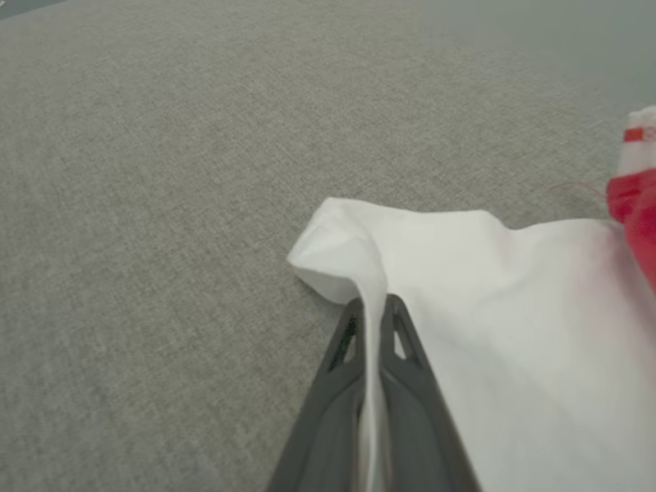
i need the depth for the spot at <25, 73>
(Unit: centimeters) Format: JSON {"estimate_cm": 30.0}
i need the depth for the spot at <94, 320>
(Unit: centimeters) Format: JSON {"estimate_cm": 15.3}
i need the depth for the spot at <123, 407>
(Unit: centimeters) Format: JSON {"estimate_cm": 13.1}
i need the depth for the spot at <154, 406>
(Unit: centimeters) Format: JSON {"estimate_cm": 13.1}
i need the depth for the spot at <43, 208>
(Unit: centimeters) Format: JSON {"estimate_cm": 19.7}
